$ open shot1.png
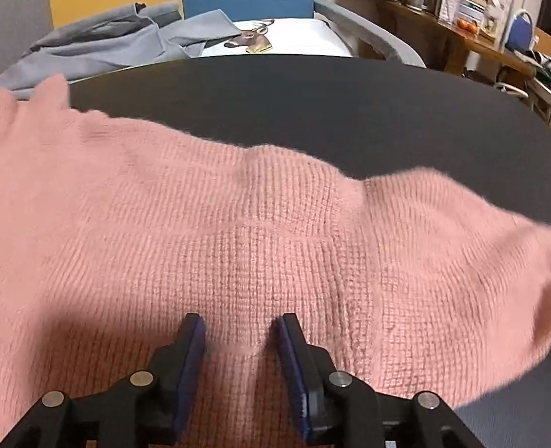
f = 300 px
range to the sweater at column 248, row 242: 134 millimeters
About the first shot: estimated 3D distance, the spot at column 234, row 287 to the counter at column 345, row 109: 191 millimeters
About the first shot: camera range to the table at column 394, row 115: 246 millimeters
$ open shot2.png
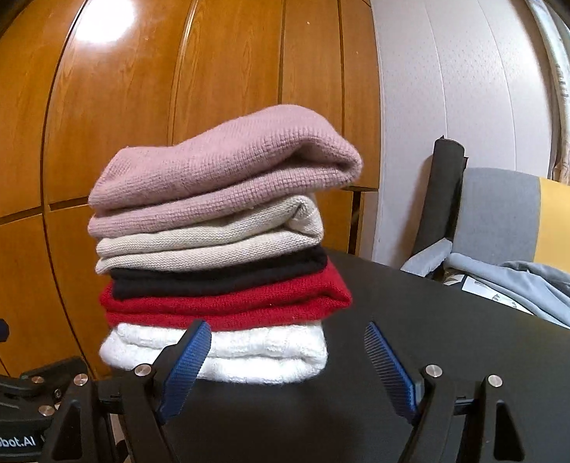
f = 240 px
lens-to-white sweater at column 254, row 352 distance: 186 millimeters
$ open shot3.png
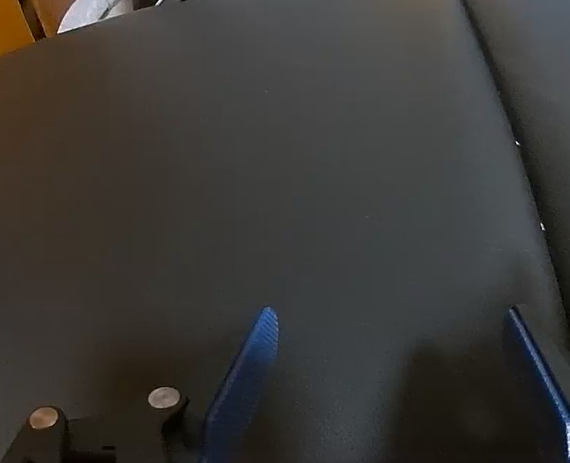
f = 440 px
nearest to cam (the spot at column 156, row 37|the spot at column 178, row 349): The spot at column 178, row 349
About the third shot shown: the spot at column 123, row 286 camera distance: 225 millimeters
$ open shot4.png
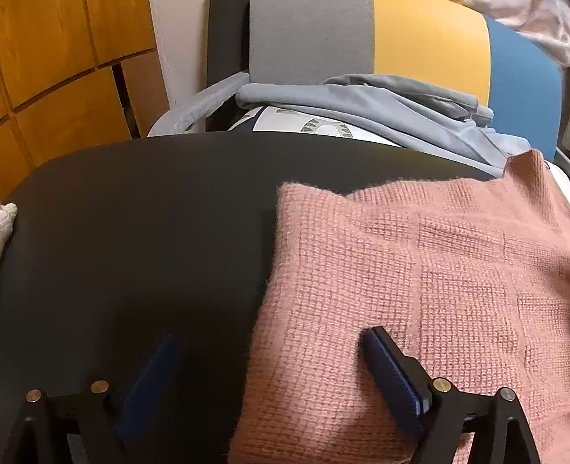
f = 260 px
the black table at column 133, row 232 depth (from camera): 178 millimeters
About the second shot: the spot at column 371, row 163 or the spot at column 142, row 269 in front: The spot at column 142, row 269
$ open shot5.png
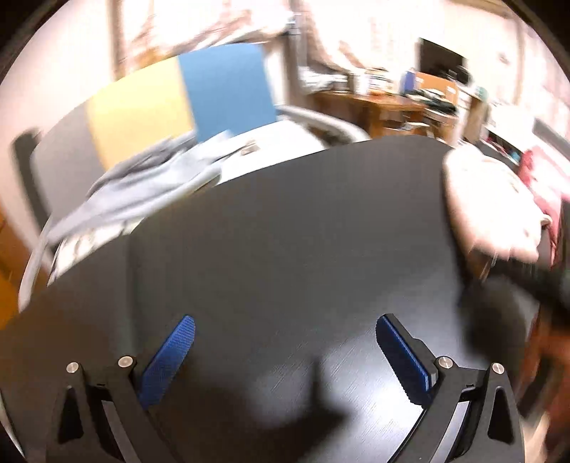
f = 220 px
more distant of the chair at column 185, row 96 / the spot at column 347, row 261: The chair at column 185, row 96
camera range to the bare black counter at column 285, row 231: 277 millimeters
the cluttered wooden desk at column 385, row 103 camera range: 767 millimeters
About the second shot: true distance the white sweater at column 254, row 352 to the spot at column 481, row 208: 1000 millimeters
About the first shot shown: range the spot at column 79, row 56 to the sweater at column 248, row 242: 675 millimeters
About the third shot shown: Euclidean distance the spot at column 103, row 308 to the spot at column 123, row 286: 17 millimeters
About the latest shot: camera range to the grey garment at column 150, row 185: 543 millimeters
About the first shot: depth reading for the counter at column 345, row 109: 242 millimeters
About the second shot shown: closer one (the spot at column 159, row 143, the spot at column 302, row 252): The spot at column 302, row 252
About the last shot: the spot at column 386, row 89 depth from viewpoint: 922 millimeters
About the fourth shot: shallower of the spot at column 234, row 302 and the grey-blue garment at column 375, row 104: The spot at column 234, row 302
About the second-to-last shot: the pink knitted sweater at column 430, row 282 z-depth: 117 millimeters
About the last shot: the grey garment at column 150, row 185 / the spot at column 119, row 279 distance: 408 millimeters
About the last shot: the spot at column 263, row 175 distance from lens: 377 millimeters
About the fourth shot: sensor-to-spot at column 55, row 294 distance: 133 millimeters
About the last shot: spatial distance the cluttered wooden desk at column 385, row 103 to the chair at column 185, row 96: 858 millimeters
